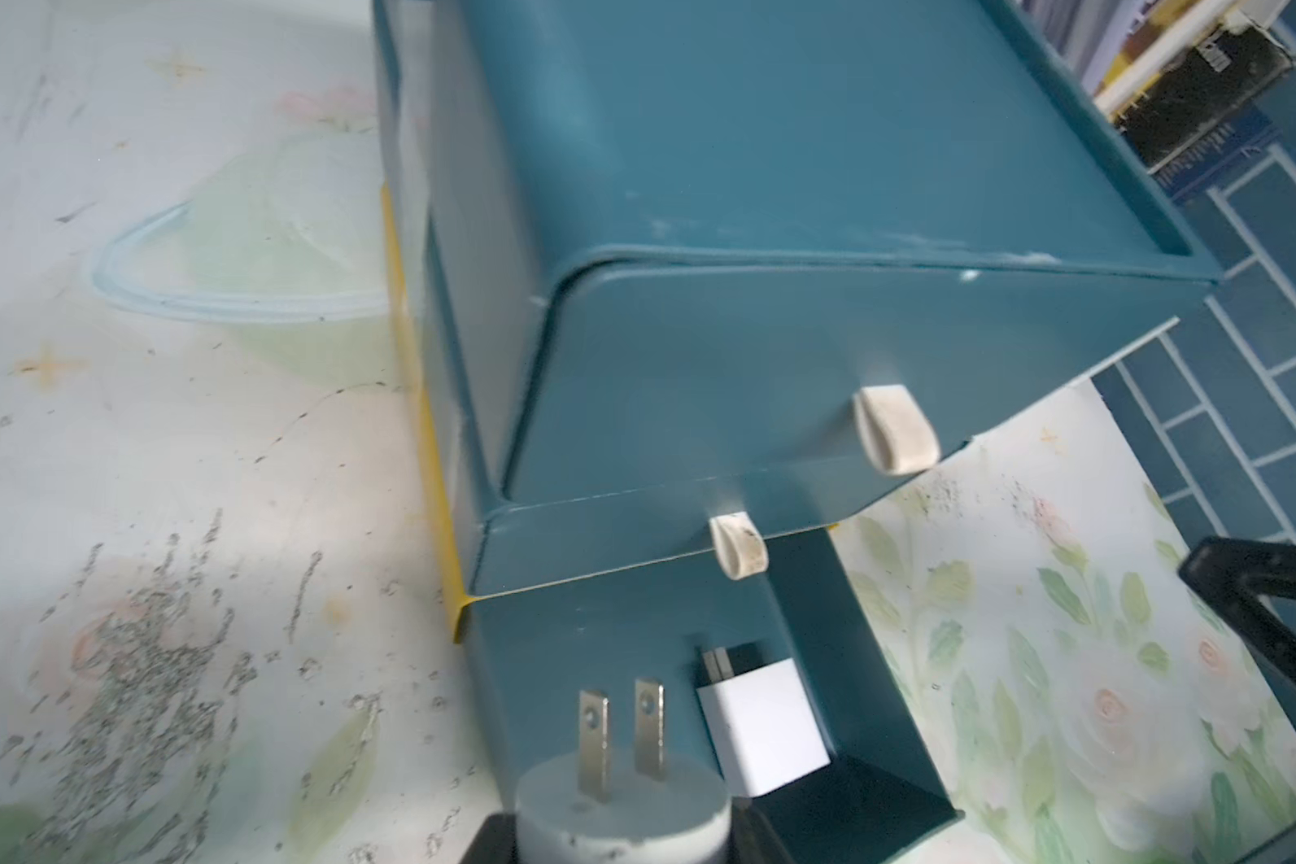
Any idea how wide the white plug is?
(a) 1.3 inches
(b) 2.1 inches
(c) 0.8 inches
b
Can you see whether the white plug or the drawer is farther from the camera?
(a) the drawer
(b) the white plug
b
